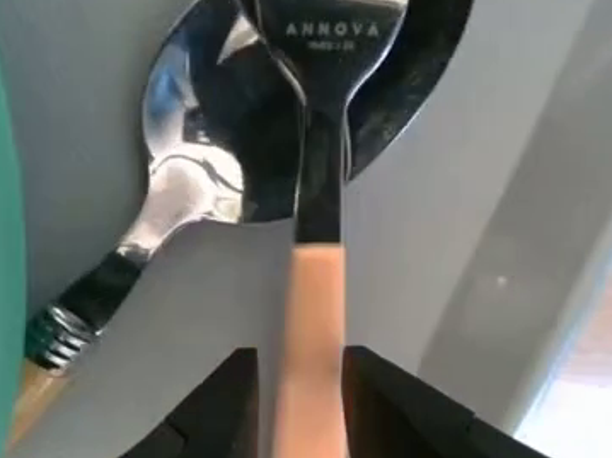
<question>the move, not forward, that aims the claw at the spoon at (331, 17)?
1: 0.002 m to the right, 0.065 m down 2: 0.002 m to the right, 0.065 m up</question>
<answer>2</answer>
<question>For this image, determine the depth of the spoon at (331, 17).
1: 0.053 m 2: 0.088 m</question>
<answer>2</answer>
